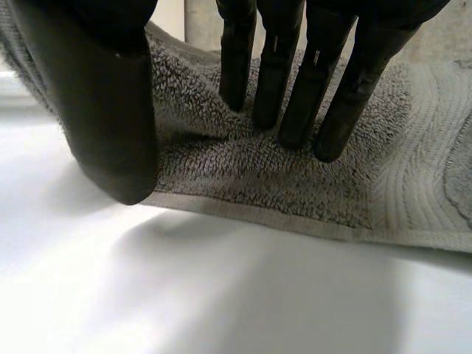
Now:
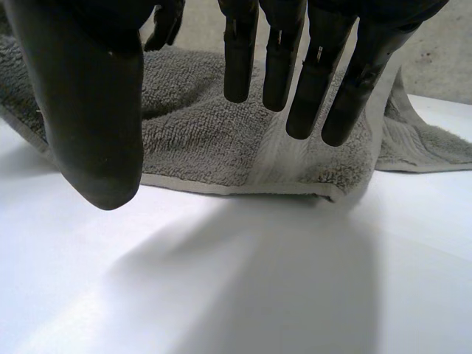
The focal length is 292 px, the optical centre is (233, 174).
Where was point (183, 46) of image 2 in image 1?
hidden
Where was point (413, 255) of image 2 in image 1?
out of view
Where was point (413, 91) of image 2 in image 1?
out of view
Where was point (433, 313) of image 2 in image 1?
out of view
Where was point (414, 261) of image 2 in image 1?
out of view
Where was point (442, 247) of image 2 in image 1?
out of view
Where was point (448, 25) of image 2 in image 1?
out of view
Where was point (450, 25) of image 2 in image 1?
out of view
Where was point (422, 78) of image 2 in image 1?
out of view
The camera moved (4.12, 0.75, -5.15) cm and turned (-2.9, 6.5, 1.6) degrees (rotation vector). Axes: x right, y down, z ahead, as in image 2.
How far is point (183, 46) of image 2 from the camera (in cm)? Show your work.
Match in image 1: hidden, so can't triangulate
Estimated depth ≈ 83.6 cm
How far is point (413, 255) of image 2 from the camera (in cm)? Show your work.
Match in image 1: out of view, so can't triangulate
Estimated depth ≈ 24.0 cm
